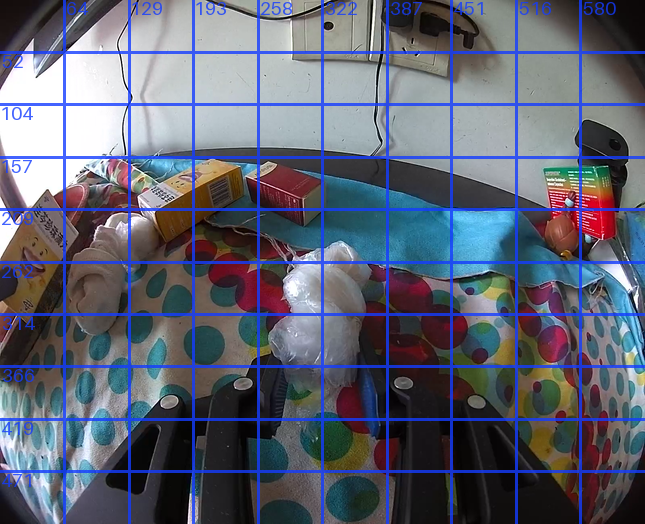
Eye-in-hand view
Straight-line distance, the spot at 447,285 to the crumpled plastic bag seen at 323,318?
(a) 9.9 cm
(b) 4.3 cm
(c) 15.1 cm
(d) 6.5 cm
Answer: (a)
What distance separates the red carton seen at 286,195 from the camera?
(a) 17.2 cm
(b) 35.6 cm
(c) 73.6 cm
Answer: (a)
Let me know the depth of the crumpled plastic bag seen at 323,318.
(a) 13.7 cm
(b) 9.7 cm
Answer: (b)
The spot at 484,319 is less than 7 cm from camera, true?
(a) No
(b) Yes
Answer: (a)
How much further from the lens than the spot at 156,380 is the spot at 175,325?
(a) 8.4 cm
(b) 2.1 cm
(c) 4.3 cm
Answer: (b)
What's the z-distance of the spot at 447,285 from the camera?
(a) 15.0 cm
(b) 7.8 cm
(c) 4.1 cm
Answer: (a)
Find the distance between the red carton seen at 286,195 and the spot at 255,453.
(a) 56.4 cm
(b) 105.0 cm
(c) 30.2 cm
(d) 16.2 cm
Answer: (d)
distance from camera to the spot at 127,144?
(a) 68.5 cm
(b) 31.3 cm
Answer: (b)
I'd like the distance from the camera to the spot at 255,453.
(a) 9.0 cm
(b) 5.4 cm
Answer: (a)
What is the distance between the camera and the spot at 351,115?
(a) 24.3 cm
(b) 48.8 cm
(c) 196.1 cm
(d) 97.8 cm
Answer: (a)
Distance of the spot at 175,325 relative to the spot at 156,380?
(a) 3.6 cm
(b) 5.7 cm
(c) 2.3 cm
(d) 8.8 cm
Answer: (a)
